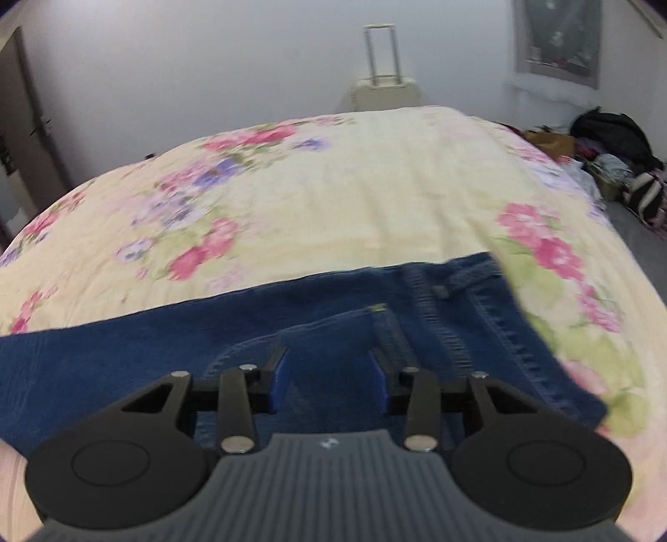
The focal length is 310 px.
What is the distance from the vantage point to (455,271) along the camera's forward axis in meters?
0.251

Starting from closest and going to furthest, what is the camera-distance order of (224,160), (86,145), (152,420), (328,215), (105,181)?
(152,420)
(328,215)
(224,160)
(105,181)
(86,145)

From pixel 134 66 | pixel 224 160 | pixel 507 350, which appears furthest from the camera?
pixel 134 66

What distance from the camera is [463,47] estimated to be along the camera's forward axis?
1.347m

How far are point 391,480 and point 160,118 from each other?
232.5 cm

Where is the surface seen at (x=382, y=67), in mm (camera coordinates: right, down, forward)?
(286, -1174, 1416)

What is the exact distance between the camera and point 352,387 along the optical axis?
0.656 feet

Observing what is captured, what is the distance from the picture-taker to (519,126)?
1672mm

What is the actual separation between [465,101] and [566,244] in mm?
1794

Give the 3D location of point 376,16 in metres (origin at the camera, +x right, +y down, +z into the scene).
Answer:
(0.254, -1.476, 1.259)

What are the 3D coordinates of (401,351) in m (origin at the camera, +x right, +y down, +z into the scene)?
(0.049, 0.050, 0.209)

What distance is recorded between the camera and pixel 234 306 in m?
0.288

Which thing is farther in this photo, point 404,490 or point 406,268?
point 406,268

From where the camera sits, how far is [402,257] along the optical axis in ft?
1.012

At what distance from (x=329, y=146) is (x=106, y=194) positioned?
637 millimetres

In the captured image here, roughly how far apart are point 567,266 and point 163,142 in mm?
2316

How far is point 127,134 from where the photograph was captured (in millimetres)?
1748

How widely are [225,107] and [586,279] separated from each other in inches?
79.42

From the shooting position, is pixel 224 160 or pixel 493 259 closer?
pixel 493 259

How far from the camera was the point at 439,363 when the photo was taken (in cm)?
19.8

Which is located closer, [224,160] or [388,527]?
[388,527]

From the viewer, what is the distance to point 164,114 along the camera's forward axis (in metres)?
1.672

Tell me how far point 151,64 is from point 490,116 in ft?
7.472
